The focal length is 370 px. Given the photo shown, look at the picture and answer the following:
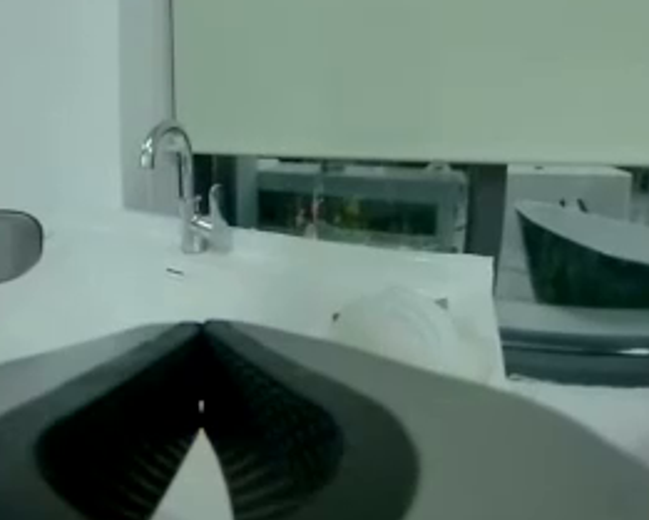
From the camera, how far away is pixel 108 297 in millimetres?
607

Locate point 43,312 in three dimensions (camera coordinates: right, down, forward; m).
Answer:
(-0.464, 0.123, 0.547)

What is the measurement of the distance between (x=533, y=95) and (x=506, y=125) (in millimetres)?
75

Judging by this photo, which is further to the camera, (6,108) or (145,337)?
(6,108)

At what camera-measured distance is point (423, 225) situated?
54.72 inches

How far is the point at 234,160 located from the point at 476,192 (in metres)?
0.78

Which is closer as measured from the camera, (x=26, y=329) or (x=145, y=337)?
(x=145, y=337)

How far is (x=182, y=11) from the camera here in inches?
29.87

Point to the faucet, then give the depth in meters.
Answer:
[185,187], 0.648 meters

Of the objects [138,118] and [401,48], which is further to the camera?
[138,118]

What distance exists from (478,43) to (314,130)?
376 millimetres

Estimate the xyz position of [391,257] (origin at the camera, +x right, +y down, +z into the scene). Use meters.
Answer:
(0.109, -0.003, 0.646)

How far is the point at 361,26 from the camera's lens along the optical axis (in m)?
0.68

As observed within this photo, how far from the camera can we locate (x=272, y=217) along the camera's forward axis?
1571mm

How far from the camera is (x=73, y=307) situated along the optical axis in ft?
1.89

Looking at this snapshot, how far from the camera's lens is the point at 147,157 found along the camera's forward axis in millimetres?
509

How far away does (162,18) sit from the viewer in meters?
0.77

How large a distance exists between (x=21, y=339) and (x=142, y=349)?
1.843 feet
